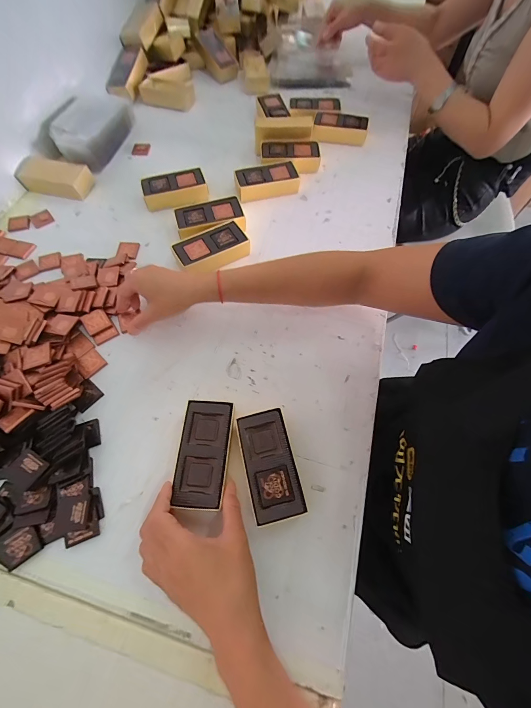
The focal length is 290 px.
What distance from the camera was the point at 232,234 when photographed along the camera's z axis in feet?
1.552

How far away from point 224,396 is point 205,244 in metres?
0.246

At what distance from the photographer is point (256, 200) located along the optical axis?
550 mm

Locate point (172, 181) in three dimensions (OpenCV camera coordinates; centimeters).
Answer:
(-17.2, -31.7, 53.6)

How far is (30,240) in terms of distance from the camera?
0.515 meters

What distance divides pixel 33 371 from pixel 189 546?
30.0cm

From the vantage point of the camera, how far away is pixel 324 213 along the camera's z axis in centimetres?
54.0

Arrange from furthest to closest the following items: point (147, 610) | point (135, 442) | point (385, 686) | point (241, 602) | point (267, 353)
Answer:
point (385, 686) → point (267, 353) → point (135, 442) → point (147, 610) → point (241, 602)

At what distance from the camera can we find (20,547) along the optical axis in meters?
0.300

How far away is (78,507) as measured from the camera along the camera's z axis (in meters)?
0.312

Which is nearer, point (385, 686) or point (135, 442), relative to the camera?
point (135, 442)

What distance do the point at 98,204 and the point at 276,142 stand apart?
1.219ft

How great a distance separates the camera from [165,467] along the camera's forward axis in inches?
13.50

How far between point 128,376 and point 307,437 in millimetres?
249

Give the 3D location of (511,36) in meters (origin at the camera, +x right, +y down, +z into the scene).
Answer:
(0.487, -0.628, 0.577)

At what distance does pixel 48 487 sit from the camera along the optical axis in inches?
12.62

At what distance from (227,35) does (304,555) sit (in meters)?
1.142

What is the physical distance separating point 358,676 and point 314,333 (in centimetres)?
108.6

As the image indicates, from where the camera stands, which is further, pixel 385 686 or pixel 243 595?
pixel 385 686

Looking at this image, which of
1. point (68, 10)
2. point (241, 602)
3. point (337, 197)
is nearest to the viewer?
point (241, 602)

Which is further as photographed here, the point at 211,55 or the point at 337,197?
the point at 211,55

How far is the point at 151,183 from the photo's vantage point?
21.04 inches

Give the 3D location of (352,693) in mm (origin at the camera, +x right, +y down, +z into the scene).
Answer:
(249, 972, 834)
